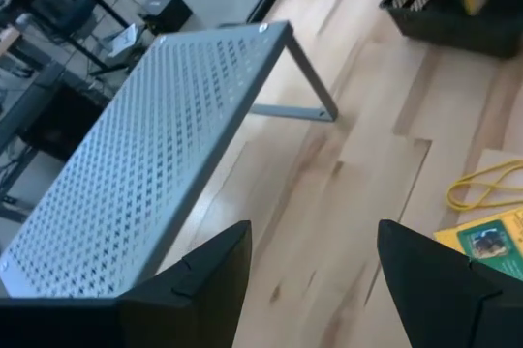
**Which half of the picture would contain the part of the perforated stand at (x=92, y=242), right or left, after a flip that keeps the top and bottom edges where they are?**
right

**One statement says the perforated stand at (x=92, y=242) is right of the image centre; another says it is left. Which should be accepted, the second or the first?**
the second

